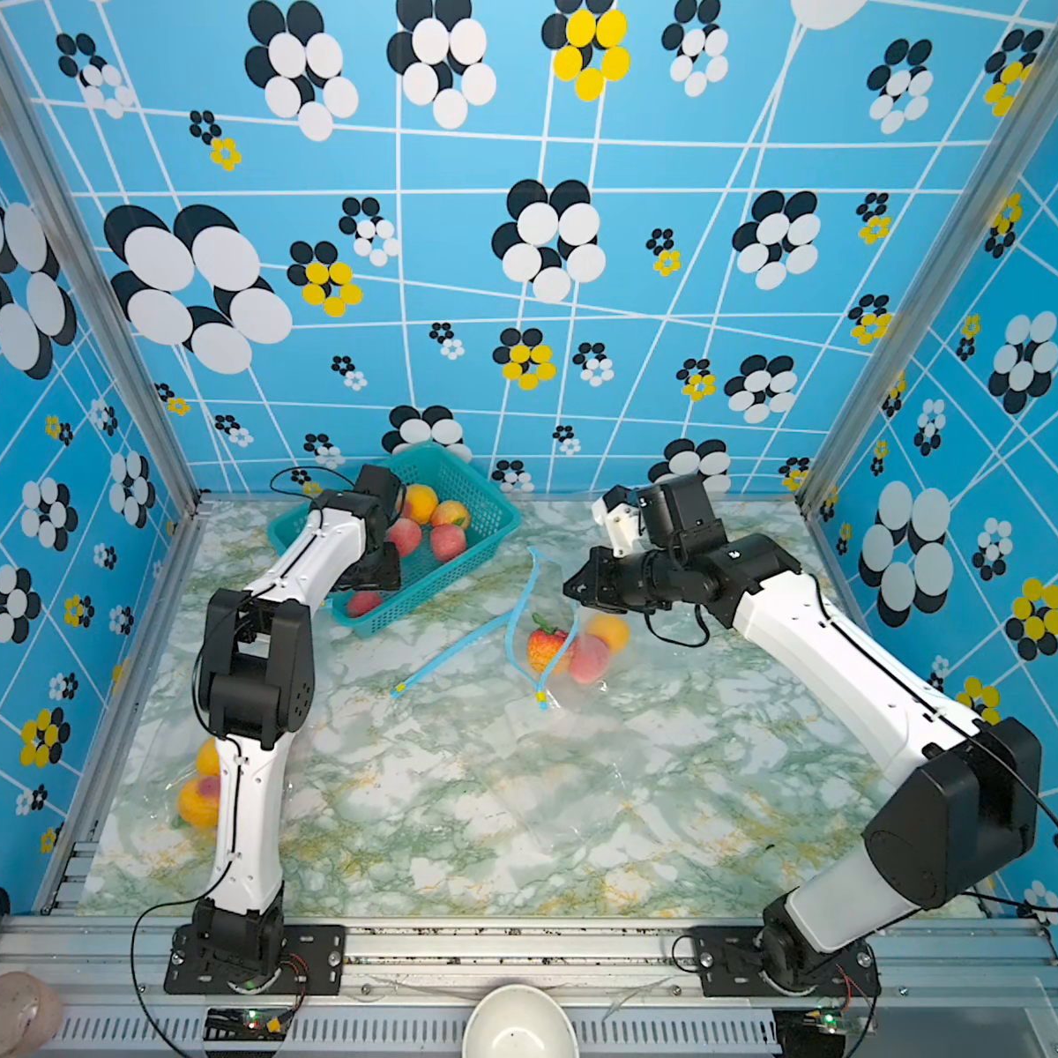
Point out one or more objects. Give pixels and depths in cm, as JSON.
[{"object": "pink fuzzy peach", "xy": [592, 659], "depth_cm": 87.9}, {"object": "pink lumpy object", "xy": [12, 1012], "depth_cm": 71.1}, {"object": "aluminium front rail", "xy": [414, 982], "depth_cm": 74.4}]
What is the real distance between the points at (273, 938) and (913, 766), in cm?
60.8
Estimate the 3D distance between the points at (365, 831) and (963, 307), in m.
1.080
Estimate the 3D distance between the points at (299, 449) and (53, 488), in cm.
41.5
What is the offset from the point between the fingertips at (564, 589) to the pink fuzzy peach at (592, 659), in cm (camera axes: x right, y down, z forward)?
4.6, 9.7, 5.8
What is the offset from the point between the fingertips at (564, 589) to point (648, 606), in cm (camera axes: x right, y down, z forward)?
7.3, 1.3, -11.2
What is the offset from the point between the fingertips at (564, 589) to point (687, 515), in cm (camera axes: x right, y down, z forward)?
8.9, -8.2, -18.9
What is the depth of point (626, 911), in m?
0.790
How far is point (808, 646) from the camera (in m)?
0.517
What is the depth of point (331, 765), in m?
0.906
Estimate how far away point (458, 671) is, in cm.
99.7
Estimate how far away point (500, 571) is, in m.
1.121
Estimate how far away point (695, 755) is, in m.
0.911
